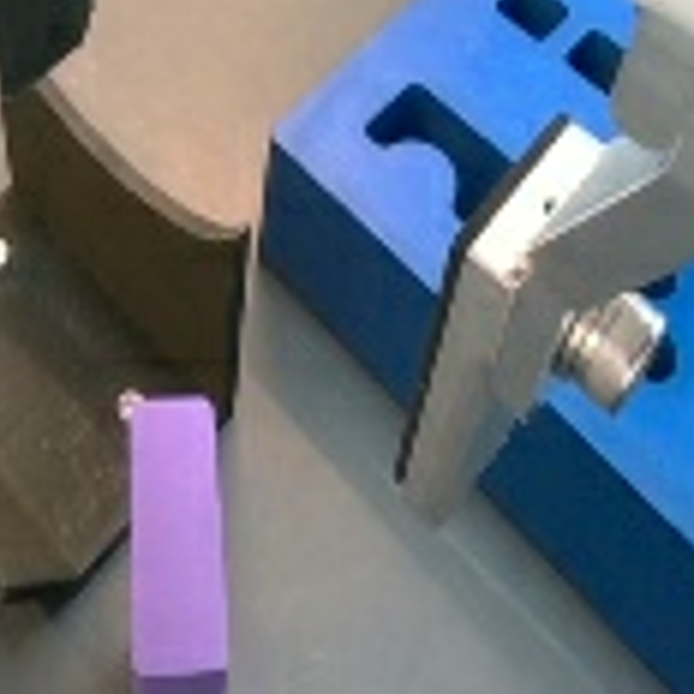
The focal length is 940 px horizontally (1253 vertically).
Need depth of the dark holder located at column 26, row 391 from the camera. Use centimetres. Number only.
=> 32.2
How far off is point column 152, row 457 from whoever took this picture (centimetres)? Number only.
=> 21.2
Need to know the nearer one: point column 134, row 56 or point column 679, row 349.
=> point column 679, row 349
What's the depth of point column 463, row 302 in this frame (centimetres)? Number only.
=> 11.9
Identify the one closer to the camera: point column 86, row 68 or point column 547, row 421.
=> point column 547, row 421
How distant is the dark holder located at column 26, row 391 from point column 679, row 349 (centimetres)? Number only.
=> 21.9
Not the pixel distance, the real one: how far is point column 134, row 56 from point column 20, row 499 (centimetres)? Number only.
=> 18.4
